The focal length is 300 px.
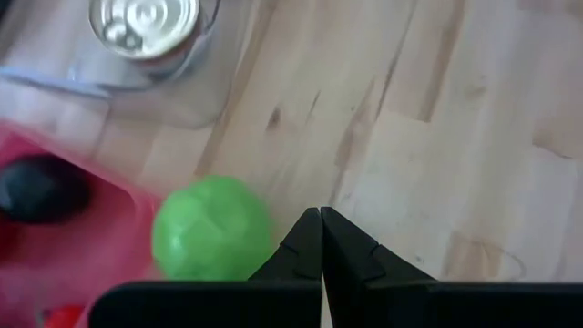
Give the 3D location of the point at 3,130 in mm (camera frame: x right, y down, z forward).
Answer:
(-257, -32, 258)

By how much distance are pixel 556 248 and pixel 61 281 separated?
15.95 inches

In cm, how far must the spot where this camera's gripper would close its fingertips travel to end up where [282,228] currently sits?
13.9

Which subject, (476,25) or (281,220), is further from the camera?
(476,25)

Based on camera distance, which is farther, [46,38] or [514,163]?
[46,38]

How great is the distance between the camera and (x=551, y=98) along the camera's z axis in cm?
25.5

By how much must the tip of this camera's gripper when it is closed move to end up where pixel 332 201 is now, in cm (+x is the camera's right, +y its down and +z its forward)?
(2.2, 1.0, 13.7)

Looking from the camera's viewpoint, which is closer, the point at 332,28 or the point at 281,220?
the point at 281,220

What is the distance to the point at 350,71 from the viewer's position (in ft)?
0.863

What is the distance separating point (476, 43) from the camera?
10.41 inches

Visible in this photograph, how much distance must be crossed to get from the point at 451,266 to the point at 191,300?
0.254m

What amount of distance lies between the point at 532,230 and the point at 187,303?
11.58 inches

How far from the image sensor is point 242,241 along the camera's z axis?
174mm

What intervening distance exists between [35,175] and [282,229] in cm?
18.3

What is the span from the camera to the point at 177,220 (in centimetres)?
17.2

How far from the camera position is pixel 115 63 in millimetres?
268

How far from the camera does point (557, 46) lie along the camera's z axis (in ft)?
0.861

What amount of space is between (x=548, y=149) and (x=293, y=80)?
0.744 feet

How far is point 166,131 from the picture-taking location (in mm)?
258

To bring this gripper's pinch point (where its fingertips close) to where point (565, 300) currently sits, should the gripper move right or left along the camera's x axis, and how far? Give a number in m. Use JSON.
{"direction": "right", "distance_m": 0.022}

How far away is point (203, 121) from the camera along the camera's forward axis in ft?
0.848

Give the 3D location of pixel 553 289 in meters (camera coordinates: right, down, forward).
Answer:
(0.031, 0.015, 0.035)

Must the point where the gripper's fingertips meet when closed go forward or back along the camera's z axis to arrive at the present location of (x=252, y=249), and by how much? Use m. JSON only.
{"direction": "forward", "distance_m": 0.068}

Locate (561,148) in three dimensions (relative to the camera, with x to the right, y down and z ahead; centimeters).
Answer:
(22.8, -1.5, 24.9)

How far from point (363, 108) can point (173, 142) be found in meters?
0.169
